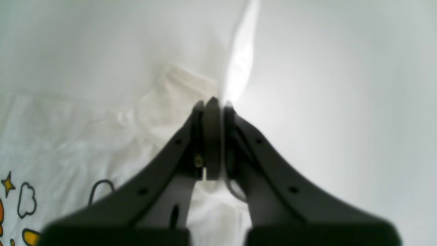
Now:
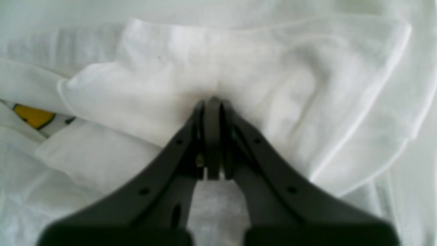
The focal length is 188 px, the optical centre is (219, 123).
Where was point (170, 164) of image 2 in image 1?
on the gripper
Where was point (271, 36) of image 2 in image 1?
hidden
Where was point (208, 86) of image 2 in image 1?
out of view
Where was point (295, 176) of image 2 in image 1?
on the gripper
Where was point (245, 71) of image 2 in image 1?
out of view
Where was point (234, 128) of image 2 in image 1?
on the gripper
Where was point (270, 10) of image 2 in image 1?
hidden
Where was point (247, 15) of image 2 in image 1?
hidden
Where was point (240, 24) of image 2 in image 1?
hidden
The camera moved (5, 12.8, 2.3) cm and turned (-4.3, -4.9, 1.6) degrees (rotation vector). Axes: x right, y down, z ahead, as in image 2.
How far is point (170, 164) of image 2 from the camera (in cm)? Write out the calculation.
Match in image 1: it moves with the camera, so can't triangulate
Depth ≈ 7.0 cm
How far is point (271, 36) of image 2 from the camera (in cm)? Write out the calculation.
Match in image 1: hidden, so can't triangulate
Depth ≈ 13.1 cm
